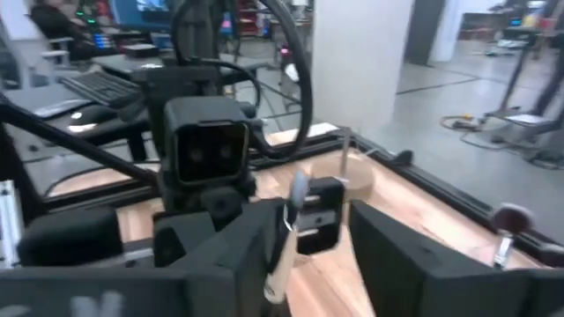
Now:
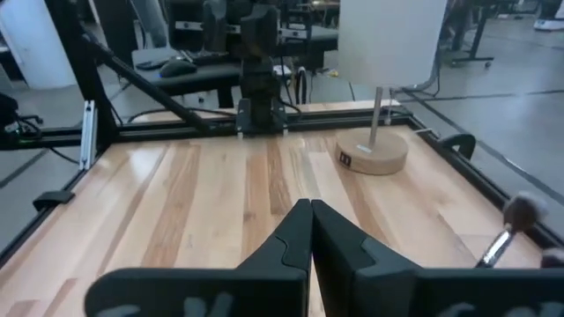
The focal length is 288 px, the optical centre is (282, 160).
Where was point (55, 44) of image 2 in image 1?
out of view
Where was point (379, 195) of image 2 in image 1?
hidden
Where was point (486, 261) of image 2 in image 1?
[499, 262]
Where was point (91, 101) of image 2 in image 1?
[6, 182]
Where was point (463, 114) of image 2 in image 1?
hidden
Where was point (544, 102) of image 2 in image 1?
[400, 102]
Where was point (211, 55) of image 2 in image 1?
[130, 95]
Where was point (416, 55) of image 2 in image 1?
[386, 97]
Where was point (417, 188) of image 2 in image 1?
[395, 207]
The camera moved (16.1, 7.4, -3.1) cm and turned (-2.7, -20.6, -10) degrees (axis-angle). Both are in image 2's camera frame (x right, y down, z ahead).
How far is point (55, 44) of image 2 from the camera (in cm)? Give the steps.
Match in image 1: out of view, so can't triangulate
Depth by eye ≈ 332.9 cm
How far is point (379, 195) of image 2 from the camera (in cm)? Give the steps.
Match in image 1: hidden, so can't triangulate
Depth by eye ≈ 48.5 cm
